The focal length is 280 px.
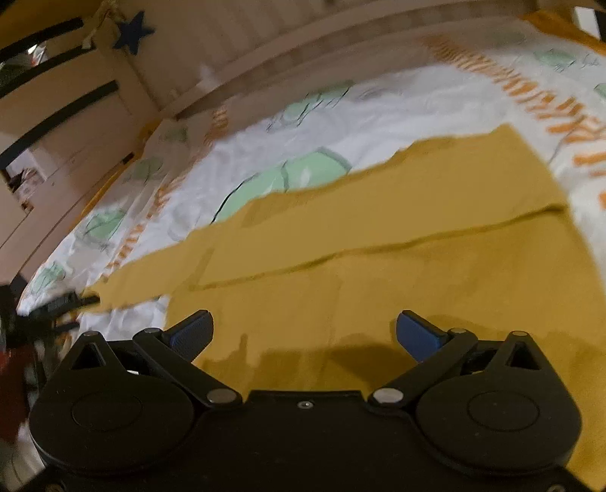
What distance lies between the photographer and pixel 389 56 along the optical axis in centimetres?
67.2

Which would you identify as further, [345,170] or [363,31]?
[363,31]

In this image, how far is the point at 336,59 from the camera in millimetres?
808

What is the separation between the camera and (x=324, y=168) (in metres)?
0.361

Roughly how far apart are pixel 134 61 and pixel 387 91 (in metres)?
1.254

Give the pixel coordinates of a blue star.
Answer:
(132,32)

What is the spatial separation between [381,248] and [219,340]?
0.148 meters

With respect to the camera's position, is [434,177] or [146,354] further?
[434,177]

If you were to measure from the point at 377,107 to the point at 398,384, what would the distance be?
0.474 meters

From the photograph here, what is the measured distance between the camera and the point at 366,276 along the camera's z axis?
7.63 inches

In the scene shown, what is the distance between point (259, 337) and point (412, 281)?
0.115m

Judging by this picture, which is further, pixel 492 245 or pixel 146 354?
pixel 492 245

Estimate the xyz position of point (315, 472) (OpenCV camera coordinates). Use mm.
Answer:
(2, 38, 36)

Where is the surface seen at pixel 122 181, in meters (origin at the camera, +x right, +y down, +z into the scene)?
(-0.607, -0.222, 0.769)

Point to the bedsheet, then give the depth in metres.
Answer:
[341, 112], 0.489 metres

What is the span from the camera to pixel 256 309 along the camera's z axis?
0.225 m

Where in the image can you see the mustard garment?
[416,265]

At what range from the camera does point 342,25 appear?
0.747 meters

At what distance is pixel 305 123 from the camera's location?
564mm

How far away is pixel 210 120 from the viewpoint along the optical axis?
38.62 inches
